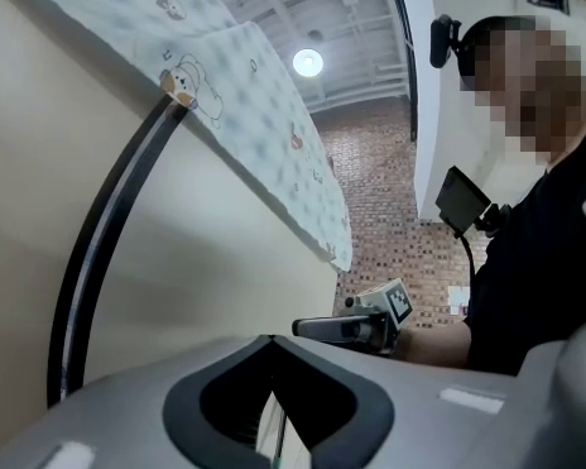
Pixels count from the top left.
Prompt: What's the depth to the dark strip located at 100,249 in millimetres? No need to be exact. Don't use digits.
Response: one hundred twenty-six millimetres

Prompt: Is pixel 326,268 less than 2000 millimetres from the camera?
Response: yes

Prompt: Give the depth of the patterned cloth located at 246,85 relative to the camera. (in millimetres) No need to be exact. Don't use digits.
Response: two hundred ninety-six millimetres

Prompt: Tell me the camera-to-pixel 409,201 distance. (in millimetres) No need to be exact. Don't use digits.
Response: two thousand four hundred twenty-nine millimetres

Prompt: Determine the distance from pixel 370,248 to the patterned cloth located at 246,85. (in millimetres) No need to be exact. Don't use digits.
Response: two thousand four hundred thirty-one millimetres

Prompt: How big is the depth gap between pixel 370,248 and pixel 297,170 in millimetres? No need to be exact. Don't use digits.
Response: one thousand nine hundred thirty-eight millimetres

